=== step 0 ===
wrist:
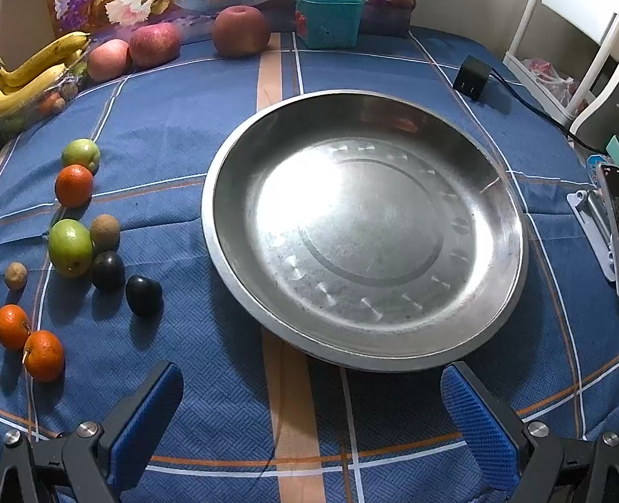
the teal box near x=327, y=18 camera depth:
31.0 cm.
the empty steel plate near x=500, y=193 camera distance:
21.0 cm.
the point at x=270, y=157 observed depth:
23.8 cm.
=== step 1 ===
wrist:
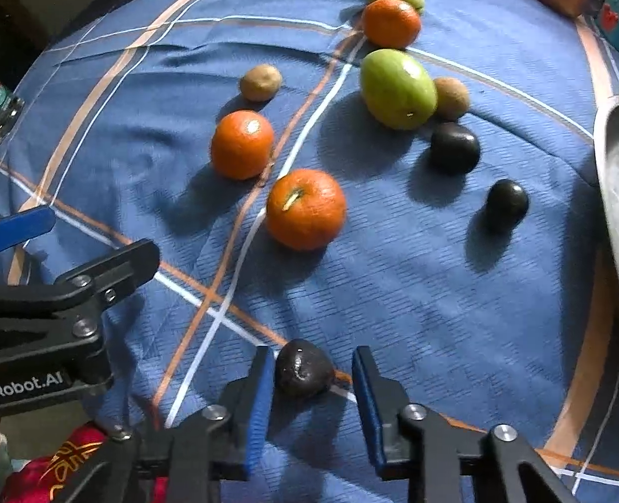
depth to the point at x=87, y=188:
18.5 cm.
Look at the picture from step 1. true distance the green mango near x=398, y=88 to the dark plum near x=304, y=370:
13.5 cm.
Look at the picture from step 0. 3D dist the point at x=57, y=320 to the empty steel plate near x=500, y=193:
36.5 cm.
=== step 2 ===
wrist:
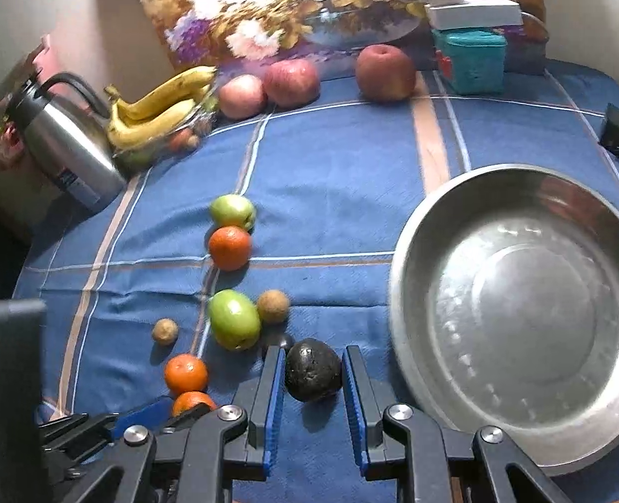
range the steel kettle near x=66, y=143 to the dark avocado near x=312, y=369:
49.3 cm.
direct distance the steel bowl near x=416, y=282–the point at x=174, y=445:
18.1 cm.
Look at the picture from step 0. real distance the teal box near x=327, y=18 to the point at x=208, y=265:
34.2 cm.
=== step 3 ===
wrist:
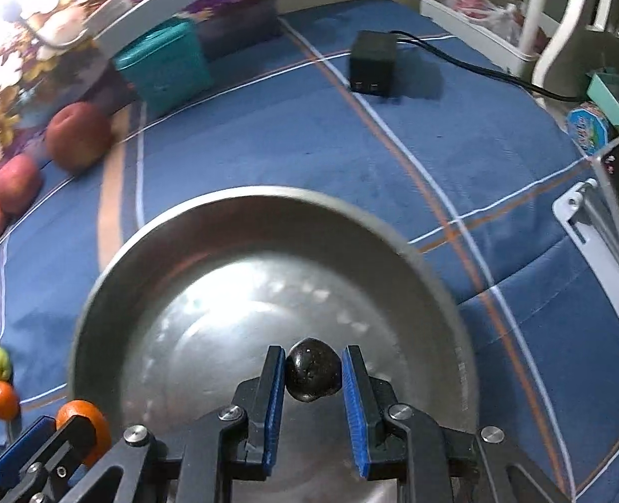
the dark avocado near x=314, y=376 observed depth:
11.0 cm.
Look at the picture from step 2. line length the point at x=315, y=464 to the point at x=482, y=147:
31.6 cm.
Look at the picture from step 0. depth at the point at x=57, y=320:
17.5 cm.
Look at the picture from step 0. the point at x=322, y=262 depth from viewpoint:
20.5 cm.
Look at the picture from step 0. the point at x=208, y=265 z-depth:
19.9 cm.
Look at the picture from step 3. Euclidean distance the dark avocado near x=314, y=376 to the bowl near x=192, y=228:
11.8 cm.
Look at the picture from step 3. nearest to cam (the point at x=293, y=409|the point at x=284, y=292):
The point at x=293, y=409.
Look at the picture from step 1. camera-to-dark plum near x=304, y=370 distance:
11.5 cm.
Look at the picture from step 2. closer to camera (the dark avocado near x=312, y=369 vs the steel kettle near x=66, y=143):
The dark avocado.
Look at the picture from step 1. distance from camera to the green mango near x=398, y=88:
12.9 cm.
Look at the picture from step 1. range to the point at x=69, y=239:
17.5 cm.
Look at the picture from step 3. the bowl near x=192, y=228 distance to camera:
17.8 cm.
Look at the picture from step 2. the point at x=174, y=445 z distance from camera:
6.4 cm.
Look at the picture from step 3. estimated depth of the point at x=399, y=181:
19.6 cm.
